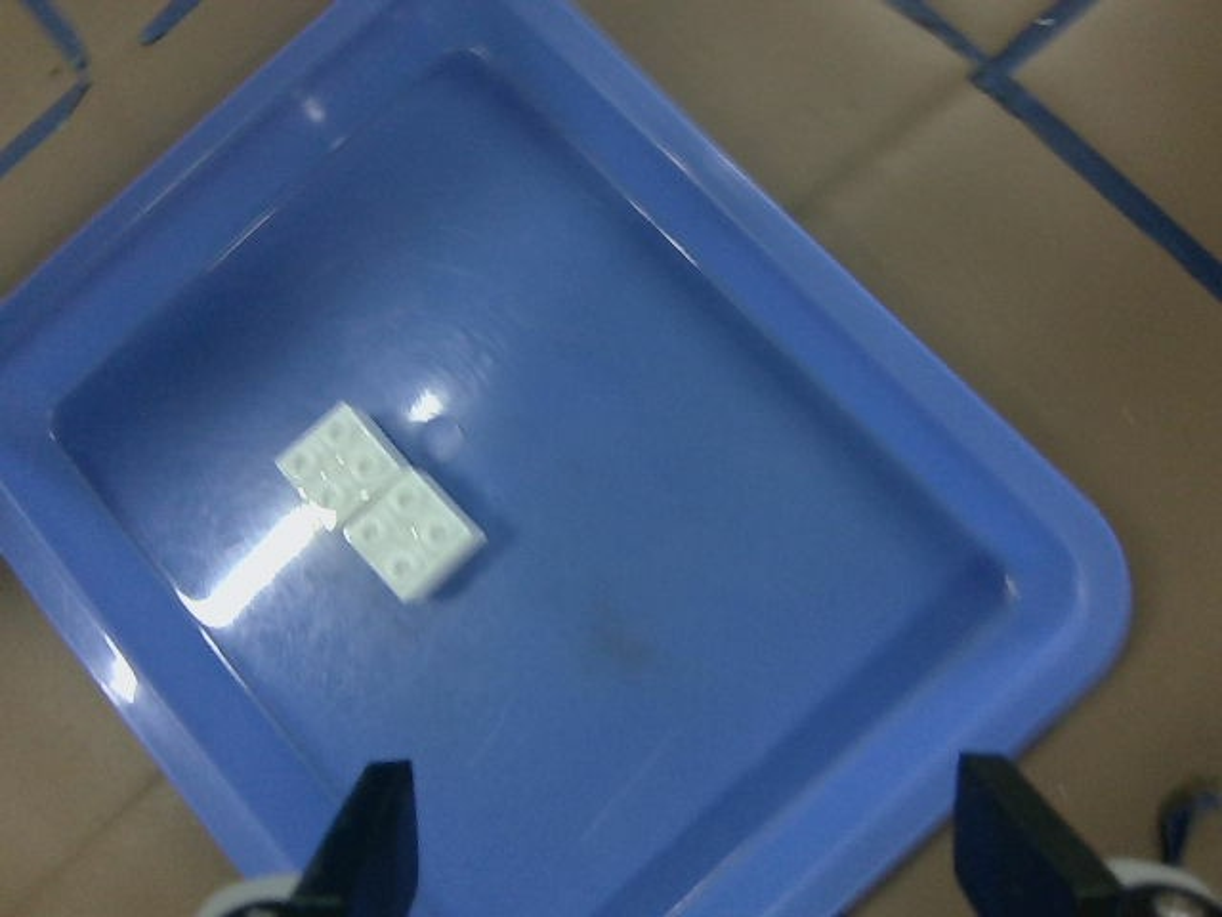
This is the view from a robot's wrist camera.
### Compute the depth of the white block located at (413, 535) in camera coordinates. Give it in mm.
291mm

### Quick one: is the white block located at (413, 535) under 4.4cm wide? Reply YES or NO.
YES

